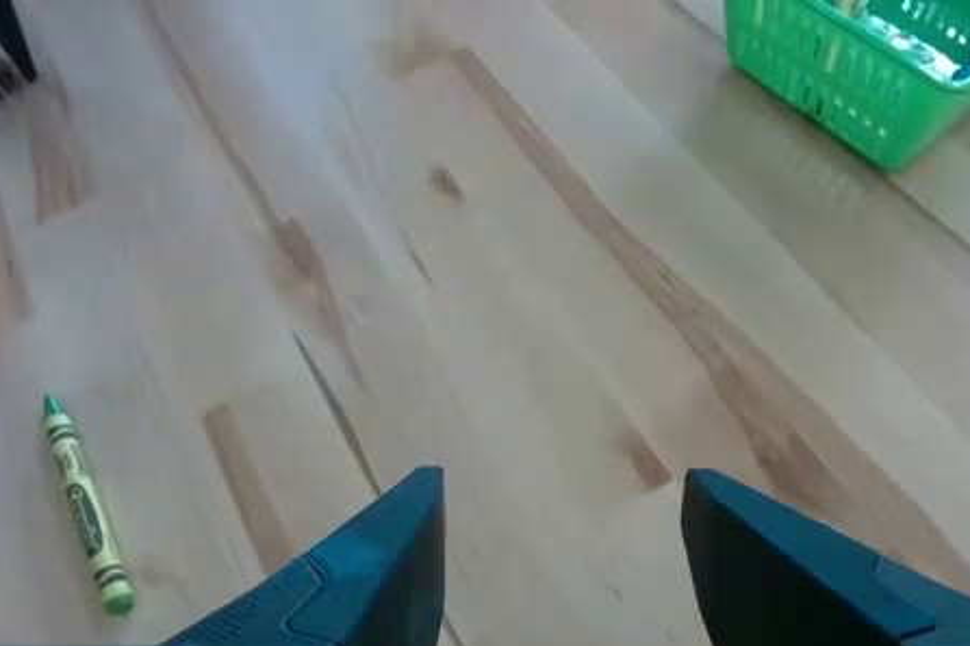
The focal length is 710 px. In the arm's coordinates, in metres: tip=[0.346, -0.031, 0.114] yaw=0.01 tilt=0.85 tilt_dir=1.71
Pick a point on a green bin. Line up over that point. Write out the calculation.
Green bin: pixel (834, 61)
Spot straight below the gripper: (606, 628)
Gap right in the picture ≈ 0.094 m
Gap up in the picture ≈ 0.190 m
Picture right, in the arm's axes = (cos(yaw), sin(yaw)) = (cos(0.01), sin(0.01)) = (1.000, 0.010)
Picture up, in the arm's axes = (-sin(yaw), cos(yaw)) = (-0.010, 1.000)
Move = gap right · picture right + gap up · picture up = 0.094 · (1.000, 0.010) + 0.190 · (-0.010, 1.000) = (0.092, 0.191) m
Goal = tip + move = (0.346, -0.031) + (0.092, 0.191) = (0.438, 0.160) m
Distance to move = √(0.092² + 0.191²) = 0.212 m
Already lined up (within 0.02 m)? 0.212 ≥ 0.02, so no
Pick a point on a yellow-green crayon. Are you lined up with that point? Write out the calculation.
Yellow-green crayon: pixel (81, 497)
Spot straight below the gripper: (606, 628)
Gap right in the picture ≈ -0.178 m
Gap up in the picture ≈ 0.043 m
Picture right, in the arm's axes = (cos(yaw), sin(yaw)) = (cos(0.01), sin(0.01)) = (1.000, 0.010)
Picture up, in the arm's axes = (-sin(yaw), cos(yaw)) = (-0.010, 1.000)
Move = gap right · picture right + gap up · picture up = -0.178 · (1.000, 0.010) + 0.043 · (-0.010, 1.000) = (-0.178, 0.041) m
Goal = tip + move = (0.346, -0.031) + (-0.178, 0.041) = (0.168, 0.010) m
Distance to move = √((-0.178)² + 0.041²) = 0.183 m
Lined up (within 0.02 m)? 0.183 ≥ 0.02, so no
